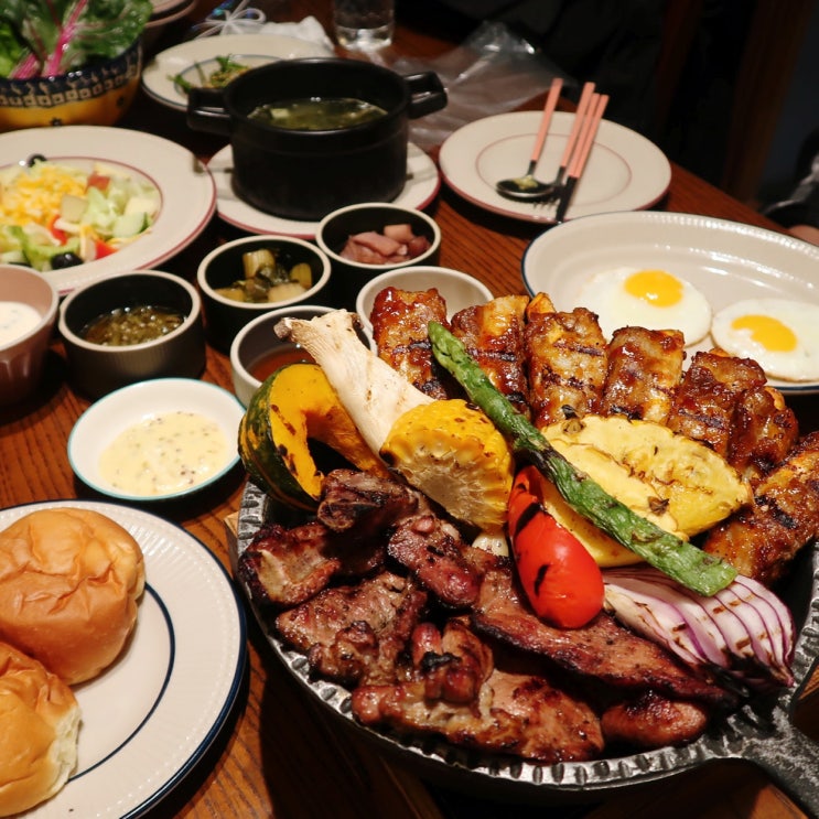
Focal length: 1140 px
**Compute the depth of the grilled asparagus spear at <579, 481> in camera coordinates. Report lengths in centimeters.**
45.5

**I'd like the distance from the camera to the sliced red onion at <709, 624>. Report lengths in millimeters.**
435

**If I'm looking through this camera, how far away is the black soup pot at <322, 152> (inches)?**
29.1

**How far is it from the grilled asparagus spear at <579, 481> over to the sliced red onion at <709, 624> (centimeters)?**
7.4

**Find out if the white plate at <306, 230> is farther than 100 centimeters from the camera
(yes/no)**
no

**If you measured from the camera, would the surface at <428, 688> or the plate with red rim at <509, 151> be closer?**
surface at <428, 688>

